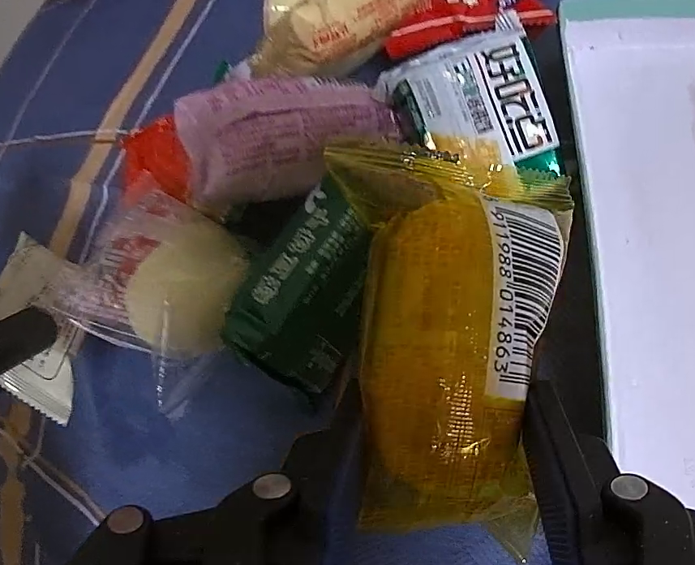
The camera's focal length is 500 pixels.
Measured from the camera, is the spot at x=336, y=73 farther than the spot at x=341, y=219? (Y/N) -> Y
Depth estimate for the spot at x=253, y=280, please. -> 0.168 m
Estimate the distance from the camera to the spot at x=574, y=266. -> 0.170 m
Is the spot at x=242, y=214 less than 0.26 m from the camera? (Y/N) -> Y
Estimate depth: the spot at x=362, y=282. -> 0.180 m
